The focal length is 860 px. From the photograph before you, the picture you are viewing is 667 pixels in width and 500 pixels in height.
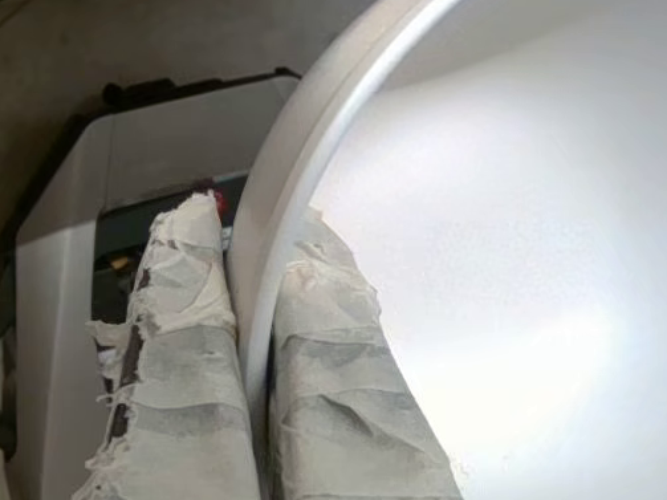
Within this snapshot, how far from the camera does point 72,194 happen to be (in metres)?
0.837

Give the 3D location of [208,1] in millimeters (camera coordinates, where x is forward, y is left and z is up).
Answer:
(1125, 162, 319)

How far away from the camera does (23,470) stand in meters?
0.882

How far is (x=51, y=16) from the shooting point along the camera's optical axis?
3.380ft

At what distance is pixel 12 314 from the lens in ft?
2.856

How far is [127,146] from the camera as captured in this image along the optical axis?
0.862 meters

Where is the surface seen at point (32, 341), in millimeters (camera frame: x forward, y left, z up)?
(871, 312, -95)

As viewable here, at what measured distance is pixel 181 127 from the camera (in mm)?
884

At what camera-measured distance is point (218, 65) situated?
1.146 metres

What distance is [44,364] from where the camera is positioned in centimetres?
87.3

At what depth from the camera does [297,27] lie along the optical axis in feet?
3.884
